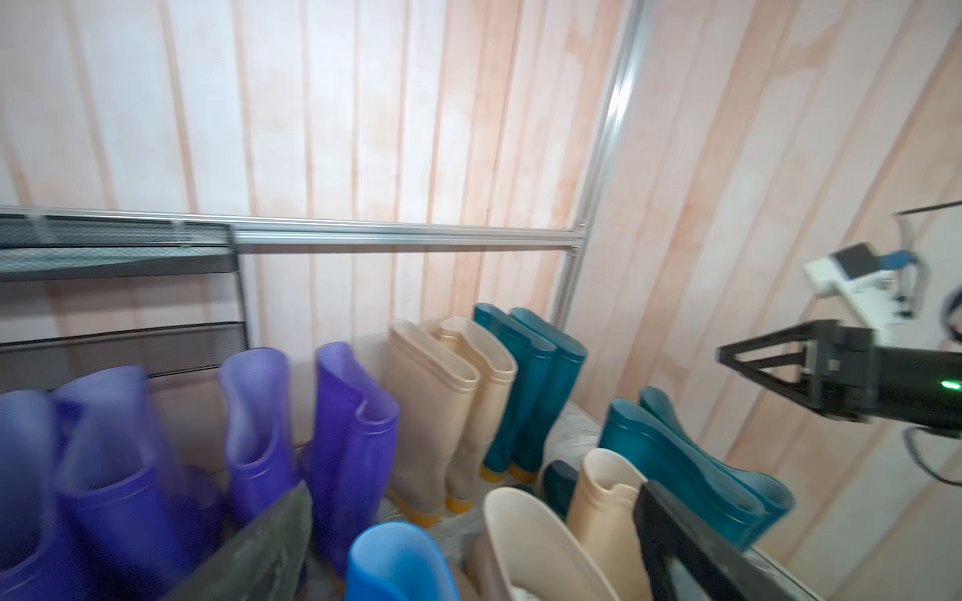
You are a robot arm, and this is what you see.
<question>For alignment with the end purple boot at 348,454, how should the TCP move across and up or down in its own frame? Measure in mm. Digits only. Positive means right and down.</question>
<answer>[-123, 187]</answer>
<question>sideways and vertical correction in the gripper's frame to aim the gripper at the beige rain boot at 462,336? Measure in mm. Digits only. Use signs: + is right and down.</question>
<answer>[-14, 171]</answer>
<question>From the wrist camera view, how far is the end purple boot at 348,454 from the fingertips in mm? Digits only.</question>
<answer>285</answer>
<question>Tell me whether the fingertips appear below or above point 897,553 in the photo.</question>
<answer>above</answer>
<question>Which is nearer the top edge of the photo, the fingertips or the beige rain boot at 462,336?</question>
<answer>the beige rain boot at 462,336</answer>
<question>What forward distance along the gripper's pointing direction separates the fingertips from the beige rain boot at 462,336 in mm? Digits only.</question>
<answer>360</answer>
